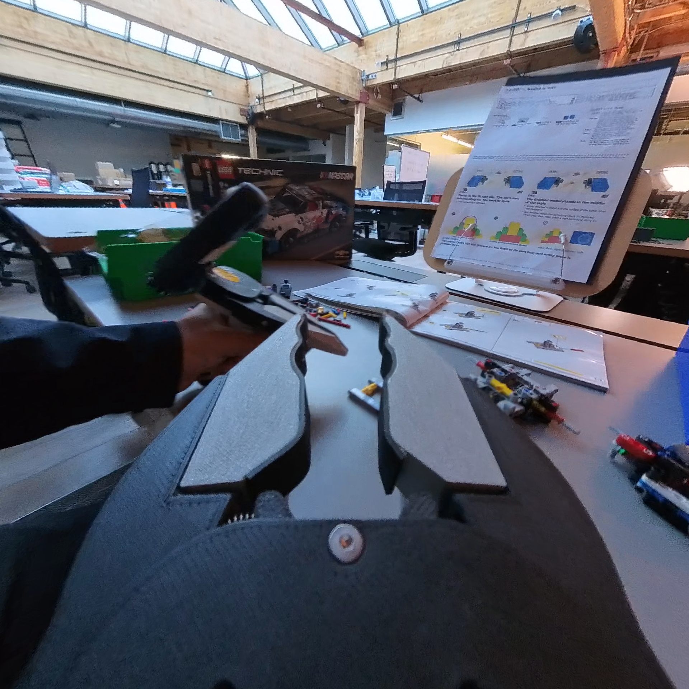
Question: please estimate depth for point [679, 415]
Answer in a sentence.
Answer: From the viewpoint of this photo, point [679, 415] is 309 mm away.

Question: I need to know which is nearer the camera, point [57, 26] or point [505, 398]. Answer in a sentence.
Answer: Comparing how far point [57, 26] and point [505, 398] are from the camera, the nearer is point [505, 398].

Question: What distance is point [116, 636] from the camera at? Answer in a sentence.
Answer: The distance from the camera to point [116, 636] is 40 mm.

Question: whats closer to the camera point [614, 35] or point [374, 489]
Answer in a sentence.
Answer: Out of point [614, 35] and point [374, 489], closest to the camera is point [374, 489].

